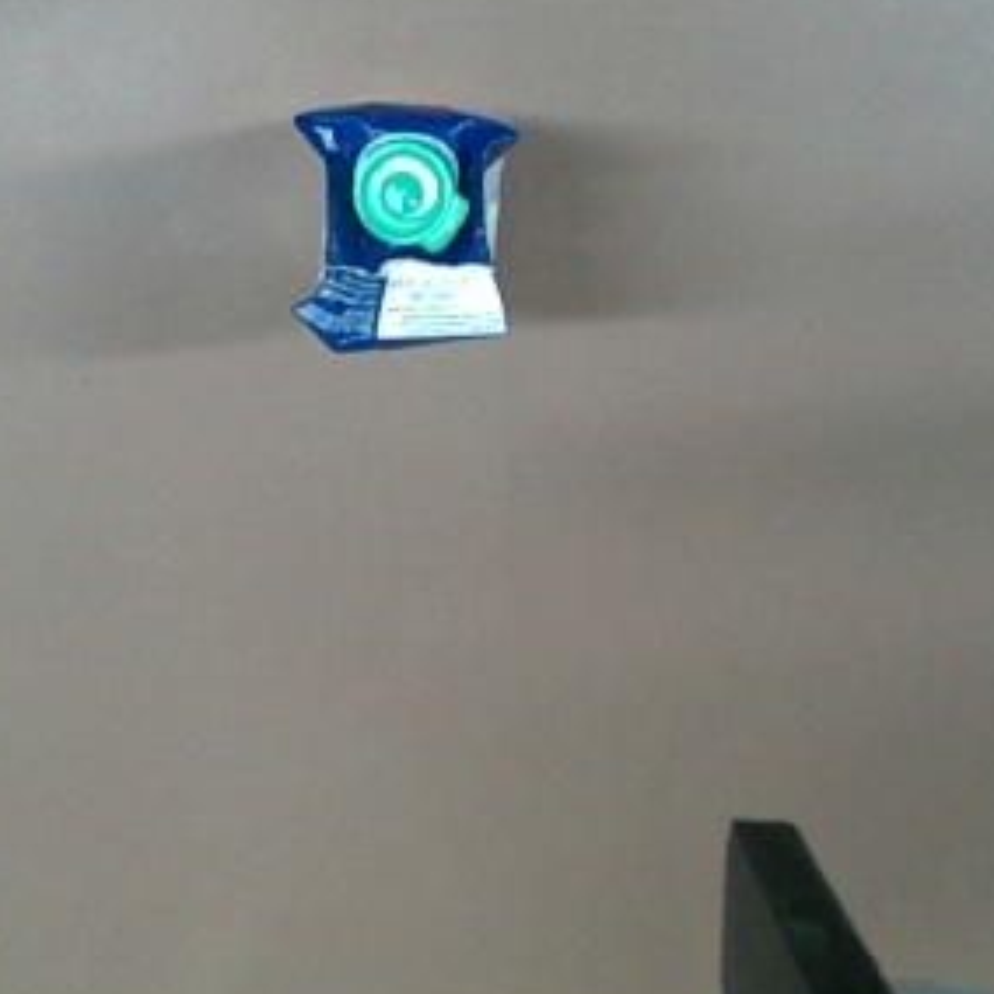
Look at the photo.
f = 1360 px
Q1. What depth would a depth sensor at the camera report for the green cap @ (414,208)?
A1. 40.5 centimetres

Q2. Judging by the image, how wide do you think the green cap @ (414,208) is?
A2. 3.1 centimetres

